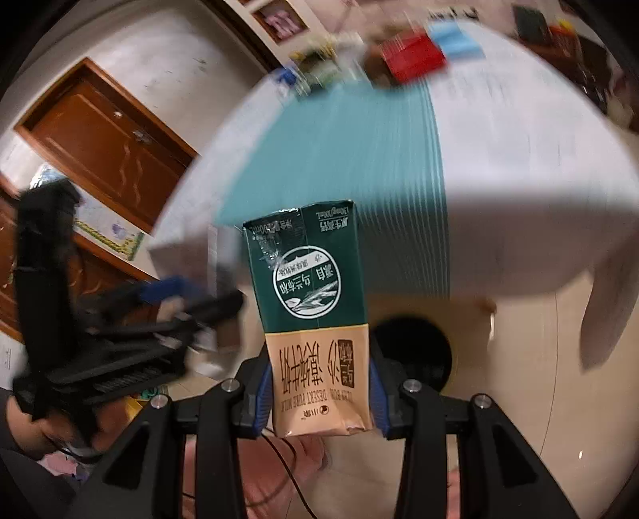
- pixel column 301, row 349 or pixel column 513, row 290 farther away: Pixel column 513, row 290
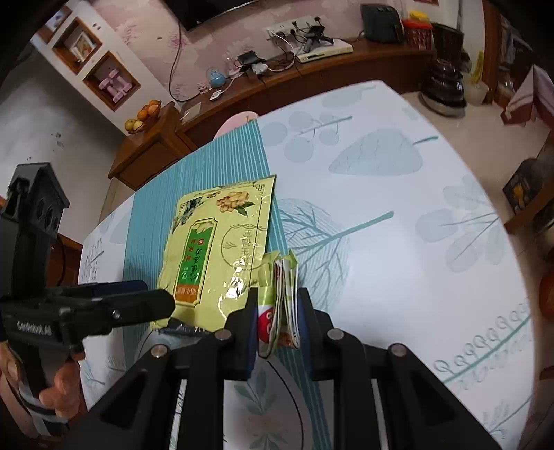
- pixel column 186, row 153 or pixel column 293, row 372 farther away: Pixel column 186, row 153
